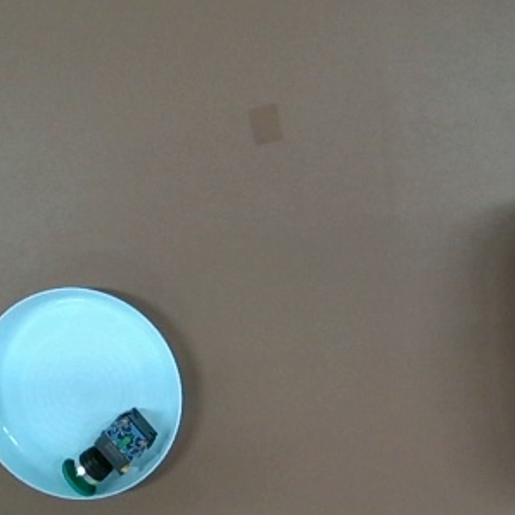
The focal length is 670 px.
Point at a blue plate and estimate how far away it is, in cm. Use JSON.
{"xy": [38, 379], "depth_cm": 59.2}
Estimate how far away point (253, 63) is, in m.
0.548
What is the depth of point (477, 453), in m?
0.566
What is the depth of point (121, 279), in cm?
57.8
